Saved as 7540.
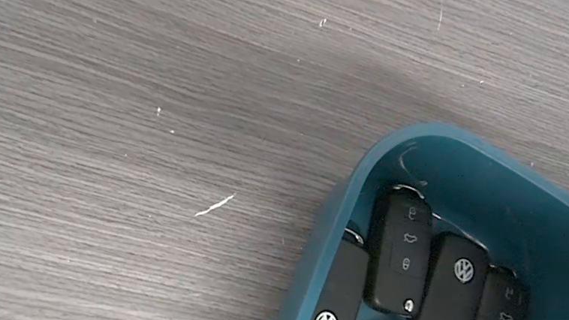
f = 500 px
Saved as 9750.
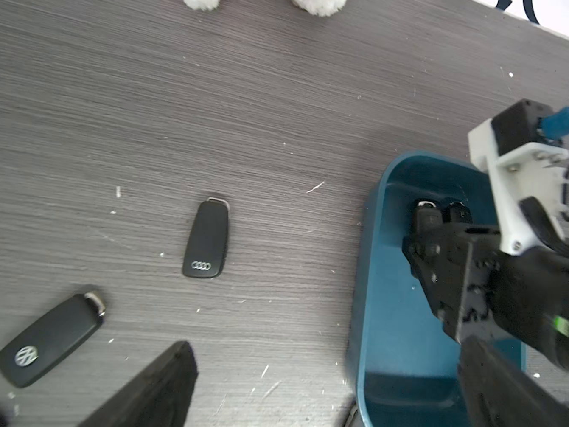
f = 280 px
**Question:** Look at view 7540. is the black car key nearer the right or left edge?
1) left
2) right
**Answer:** 2) right

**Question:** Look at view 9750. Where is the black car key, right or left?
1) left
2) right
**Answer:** 1) left

